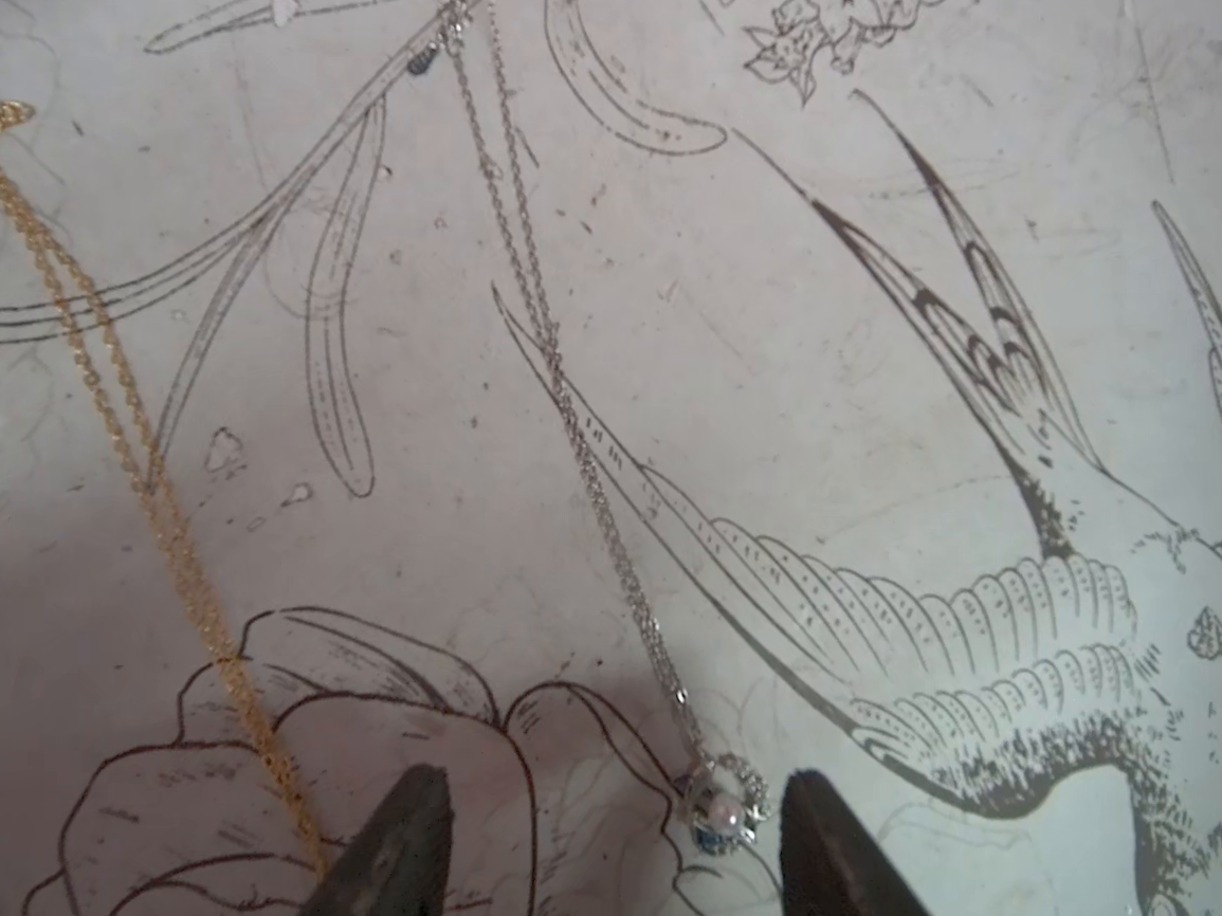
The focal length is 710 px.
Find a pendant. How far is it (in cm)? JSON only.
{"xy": [721, 787], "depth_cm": 11.9}
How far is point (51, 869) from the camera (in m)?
0.108
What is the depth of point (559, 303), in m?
0.127
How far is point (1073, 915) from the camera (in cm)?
12.1
